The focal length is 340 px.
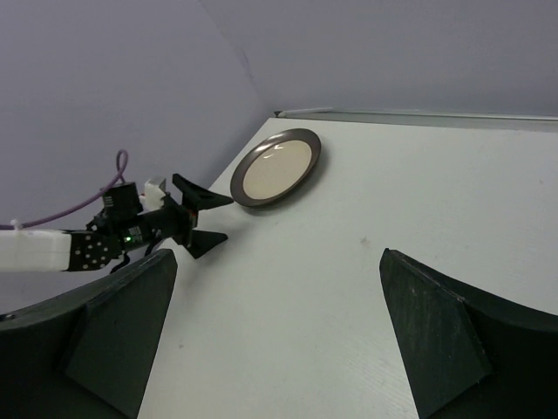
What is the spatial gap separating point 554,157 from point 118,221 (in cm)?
62.8

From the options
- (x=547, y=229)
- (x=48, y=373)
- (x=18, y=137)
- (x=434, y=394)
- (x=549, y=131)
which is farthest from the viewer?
(x=18, y=137)

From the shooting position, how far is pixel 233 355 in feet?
1.684

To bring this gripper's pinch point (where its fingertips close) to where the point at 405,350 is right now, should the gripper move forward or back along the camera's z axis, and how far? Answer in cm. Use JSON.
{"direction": "back", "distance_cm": 3.0}

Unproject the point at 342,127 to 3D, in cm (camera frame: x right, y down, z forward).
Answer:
(14.3, -17.3, 74.0)

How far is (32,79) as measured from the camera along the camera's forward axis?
62.5cm

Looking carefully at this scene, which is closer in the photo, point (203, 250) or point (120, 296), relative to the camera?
point (120, 296)

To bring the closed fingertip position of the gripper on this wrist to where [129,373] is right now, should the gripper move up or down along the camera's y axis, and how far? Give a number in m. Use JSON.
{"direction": "down", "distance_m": 0.030}

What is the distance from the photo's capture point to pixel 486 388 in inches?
2.85

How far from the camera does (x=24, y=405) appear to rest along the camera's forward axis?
0.215 feet

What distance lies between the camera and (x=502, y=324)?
6.7cm

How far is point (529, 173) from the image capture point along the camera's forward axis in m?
0.455

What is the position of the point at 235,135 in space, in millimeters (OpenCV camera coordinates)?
(-108, -195, 930)

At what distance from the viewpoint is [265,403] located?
1.446ft

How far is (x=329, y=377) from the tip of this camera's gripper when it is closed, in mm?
337

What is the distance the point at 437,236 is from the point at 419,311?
401 millimetres

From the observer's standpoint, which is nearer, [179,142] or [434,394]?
[434,394]

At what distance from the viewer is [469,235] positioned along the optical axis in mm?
444

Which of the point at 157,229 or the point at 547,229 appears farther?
the point at 157,229

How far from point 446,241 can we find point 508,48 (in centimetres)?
27.7

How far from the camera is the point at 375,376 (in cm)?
39.5

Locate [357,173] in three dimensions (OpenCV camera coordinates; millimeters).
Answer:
(149, -63, 626)

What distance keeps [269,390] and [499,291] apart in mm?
305

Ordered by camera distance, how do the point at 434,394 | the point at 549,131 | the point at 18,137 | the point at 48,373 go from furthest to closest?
the point at 18,137
the point at 549,131
the point at 434,394
the point at 48,373

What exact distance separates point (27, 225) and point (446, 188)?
0.750 meters

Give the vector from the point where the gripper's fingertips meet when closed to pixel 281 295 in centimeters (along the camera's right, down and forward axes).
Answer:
(0.8, 11.6, 39.0)

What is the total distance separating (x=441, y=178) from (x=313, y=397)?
0.362m
